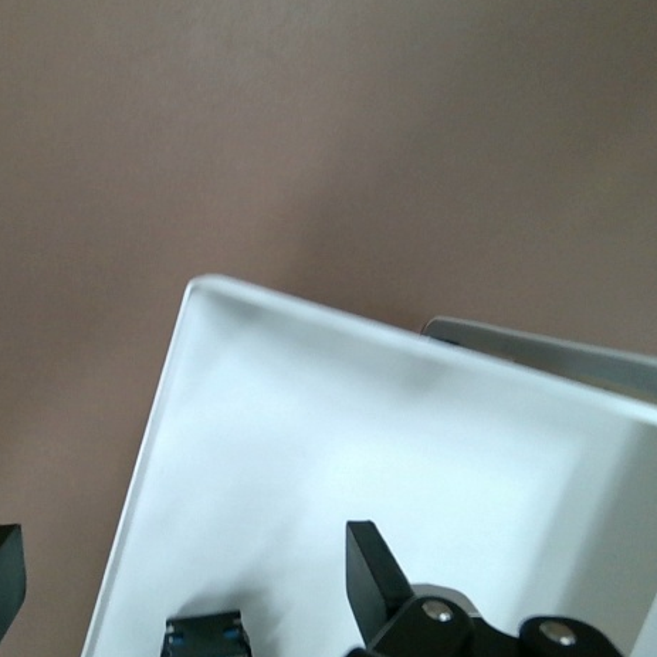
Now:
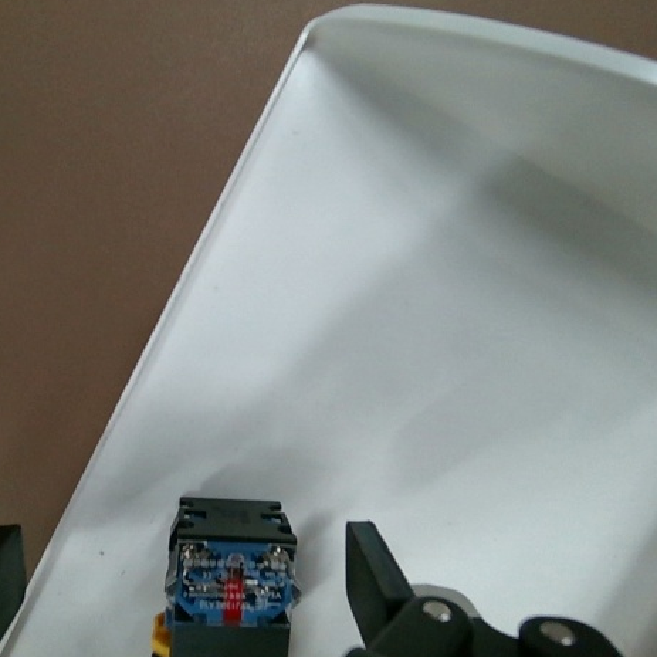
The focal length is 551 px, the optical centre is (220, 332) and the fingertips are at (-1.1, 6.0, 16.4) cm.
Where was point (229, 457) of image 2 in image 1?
[198, 587]
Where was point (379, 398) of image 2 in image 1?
[302, 523]
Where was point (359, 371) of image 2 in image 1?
[283, 507]
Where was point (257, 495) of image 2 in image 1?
[221, 609]
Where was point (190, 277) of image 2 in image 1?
[146, 454]
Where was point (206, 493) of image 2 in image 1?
[184, 613]
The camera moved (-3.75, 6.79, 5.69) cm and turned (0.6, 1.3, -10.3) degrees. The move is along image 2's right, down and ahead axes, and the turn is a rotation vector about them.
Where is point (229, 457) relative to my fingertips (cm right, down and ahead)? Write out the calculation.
In image 1: (198, 587)
Lens distortion: small
Without the rotation = (198, 587) rotated by (-0.6, -1.3, 10.3) degrees = (139, 585)
Parallax in y = 585 - 457 = 128 px
Pixels from centre = 585 - 332 = 253 px
Depth = (focal length * move down - pixels from centre * move ahead) / parallax = (551 * 6.79 - 253 * 5.69) / 128 = (3741.29 - 1439.57) / 128 = 2301.72 / 128 = 18.0 cm
Right of the camera = (x - centre x) * depth / focal length = (229 - 220) * 18.0 / 551 = 0.3 cm
Down from the camera = (y - centre y) * depth / focal length = (457 - 332) * 18.0 / 551 = 4.1 cm
Offset = (right, down, depth) - fingertips = (0.3, 4.1, 18.0) - (-1.1, 6.0, 16.4) = (1.4, -1.9, 1.6) cm
Would the fingertips close on that exact spot? no
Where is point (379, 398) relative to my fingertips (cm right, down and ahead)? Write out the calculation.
In image 1: (302, 523)
Lens distortion: small
Without the rotation = (302, 523) rotated by (-0.6, -1.3, 10.3) degrees = (254, 539)
Parallax in y = 539 - 398 = 141 px
Pixels from centre = 539 - 332 = 207 px
Depth = (focal length * move down - pixels from centre * move ahead) / parallax = (551 * 6.79 - 207 * 5.69) / 141 = (3741.29 - 1177.83) / 141 = 2563.46 / 141 = 18.2 cm
Right of the camera = (x - centre x) * depth / focal length = (379 - 220) * 18.2 / 551 = 5.3 cm
Down from the camera = (y - centre y) * depth / focal length = (398 - 332) * 18.2 / 551 = 2.2 cm
Offset = (right, down, depth) - fingertips = (5.3, 2.2, 18.2) - (-1.1, 6.0, 16.4) = (6.4, -3.8, 1.8) cm
Would the fingertips close on that exact spot? no
